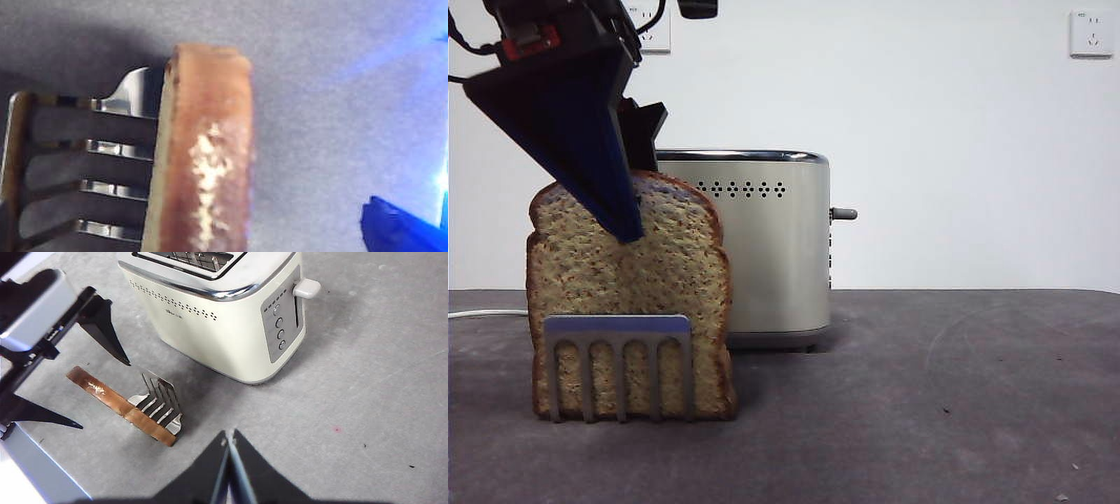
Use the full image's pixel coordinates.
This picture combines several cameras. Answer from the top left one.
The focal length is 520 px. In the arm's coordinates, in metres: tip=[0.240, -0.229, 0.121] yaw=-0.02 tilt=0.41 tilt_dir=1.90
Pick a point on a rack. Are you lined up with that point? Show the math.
Rack: at (75, 192)
Where the gripper would land: (225, 174)
Gap right in the image ≈ -0.070 m
Gap up in the image ≈ -0.008 m
Image right, in the arm's axes = (cos(yaw), sin(yaw)) = (cos(-0.02), sin(-0.02)) = (1.000, -0.020)
Image up, in the arm's axes = (-sin(yaw), cos(yaw)) = (0.020, 1.000)
Move = gap right * image right + gap up * image up = -0.070 * (1.000, -0.020) + (-0.008) * (0.020, 1.000) = (-0.070, -0.007) m
New position = tip + move = (0.240, -0.229) + (-0.070, -0.007) = (0.170, -0.236) m
Length of the move = sqrt((-0.070)^2 + (-0.007)^2) = 0.070 m
Lined up (within 0.02 m)? 0.070 >= 0.02, so no
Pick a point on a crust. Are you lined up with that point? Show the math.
Crust: at (204, 201)
Where the gripper would land: (225, 174)
Gap right in the image ≈ 0.009 m (measured in the arm's xy plane; from this camera angle, the point appears left of the landing spot)
Gap up in the image ≈ 0.010 m (measured in the arm's xy plane; from this camera angle, the point appears below the landing spot)
Image right, in the arm's axes = (cos(yaw), sin(yaw)) = (cos(-0.02), sin(-0.02)) = (1.000, -0.020)
Image up, in the arm's axes = (-sin(yaw), cos(yaw)) = (0.020, 1.000)
Move = gap right * image right + gap up * image up = 0.009 * (1.000, -0.020) + 0.010 * (0.020, 1.000) = (0.009, 0.010) m
New position = tip + move = (0.240, -0.229) + (0.009, 0.010) = (0.249, -0.219) m
Length of the move = sqrt(0.009^2 + 0.010^2) = 0.013 m
Lined up (within 0.02 m)? 0.013 < 0.02, so yes
